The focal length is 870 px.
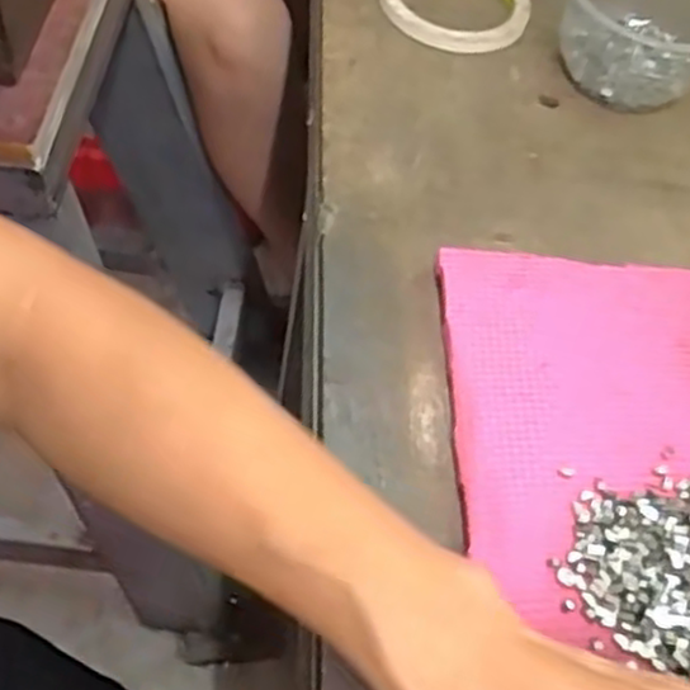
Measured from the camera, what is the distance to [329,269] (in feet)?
1.446

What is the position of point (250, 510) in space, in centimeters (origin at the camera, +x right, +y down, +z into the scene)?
(-3.1, 5.3, 28.2)

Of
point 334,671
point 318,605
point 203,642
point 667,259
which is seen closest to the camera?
point 318,605

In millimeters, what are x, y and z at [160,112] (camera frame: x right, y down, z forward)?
(-176, -221, 814)

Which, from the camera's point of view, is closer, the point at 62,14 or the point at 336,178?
the point at 336,178

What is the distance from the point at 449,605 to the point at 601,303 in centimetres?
21.2

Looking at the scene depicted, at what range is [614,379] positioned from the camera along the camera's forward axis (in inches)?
15.95

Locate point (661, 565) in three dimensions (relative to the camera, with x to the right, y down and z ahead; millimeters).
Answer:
(125, 86, 349)

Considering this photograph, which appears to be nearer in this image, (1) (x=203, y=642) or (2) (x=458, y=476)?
(2) (x=458, y=476)

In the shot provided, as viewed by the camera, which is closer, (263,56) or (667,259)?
(667,259)

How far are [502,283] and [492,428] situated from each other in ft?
0.257

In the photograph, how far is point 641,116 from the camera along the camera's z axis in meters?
0.523

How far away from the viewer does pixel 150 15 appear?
0.743m

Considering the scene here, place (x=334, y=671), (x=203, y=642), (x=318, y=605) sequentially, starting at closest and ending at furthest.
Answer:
(x=318, y=605), (x=334, y=671), (x=203, y=642)

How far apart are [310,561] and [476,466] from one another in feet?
0.412

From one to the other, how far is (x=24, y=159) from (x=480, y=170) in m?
0.267

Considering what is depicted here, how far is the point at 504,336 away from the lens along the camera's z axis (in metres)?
0.410

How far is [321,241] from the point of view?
448 millimetres

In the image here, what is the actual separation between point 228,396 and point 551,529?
14.8 cm

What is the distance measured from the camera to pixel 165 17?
2.477 feet

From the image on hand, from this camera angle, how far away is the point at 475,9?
560mm

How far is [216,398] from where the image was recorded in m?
0.305

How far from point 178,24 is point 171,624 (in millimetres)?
645
